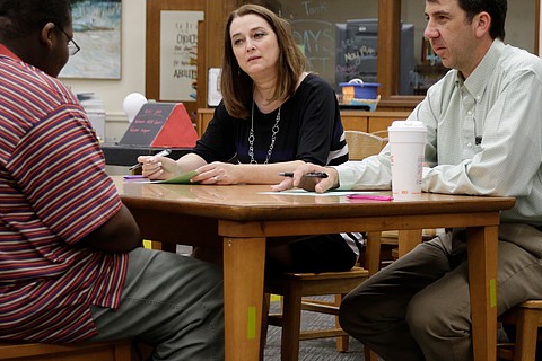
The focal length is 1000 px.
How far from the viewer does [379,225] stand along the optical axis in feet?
6.65

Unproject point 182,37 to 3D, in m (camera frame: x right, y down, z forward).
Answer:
(-0.86, -1.39, 9.83)

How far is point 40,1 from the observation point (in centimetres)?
196

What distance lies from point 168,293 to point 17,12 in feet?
2.02

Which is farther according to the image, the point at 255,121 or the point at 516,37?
the point at 516,37

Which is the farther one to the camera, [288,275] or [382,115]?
[382,115]

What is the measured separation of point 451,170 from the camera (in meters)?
2.28

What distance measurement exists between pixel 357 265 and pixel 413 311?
4.17 ft

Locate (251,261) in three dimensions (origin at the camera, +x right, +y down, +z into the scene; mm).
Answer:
(-37, 150, 1865)

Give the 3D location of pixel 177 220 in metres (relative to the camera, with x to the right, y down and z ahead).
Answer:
(-0.22, 0.09, 2.35)

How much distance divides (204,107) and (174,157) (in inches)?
150

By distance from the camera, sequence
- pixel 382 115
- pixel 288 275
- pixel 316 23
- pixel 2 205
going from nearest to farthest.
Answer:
1. pixel 2 205
2. pixel 288 275
3. pixel 382 115
4. pixel 316 23

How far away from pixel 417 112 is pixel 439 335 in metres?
0.69

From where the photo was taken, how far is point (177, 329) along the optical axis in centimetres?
201

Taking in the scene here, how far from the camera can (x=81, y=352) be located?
1.96 metres

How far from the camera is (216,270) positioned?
2.05 meters

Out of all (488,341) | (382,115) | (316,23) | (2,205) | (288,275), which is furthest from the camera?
(316,23)

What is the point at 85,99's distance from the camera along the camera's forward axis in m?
9.52

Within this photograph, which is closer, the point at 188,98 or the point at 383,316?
the point at 383,316

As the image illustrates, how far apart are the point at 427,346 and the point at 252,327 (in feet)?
1.99

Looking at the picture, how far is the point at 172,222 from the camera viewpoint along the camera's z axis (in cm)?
238

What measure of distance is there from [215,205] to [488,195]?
71 cm

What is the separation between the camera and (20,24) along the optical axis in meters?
1.96
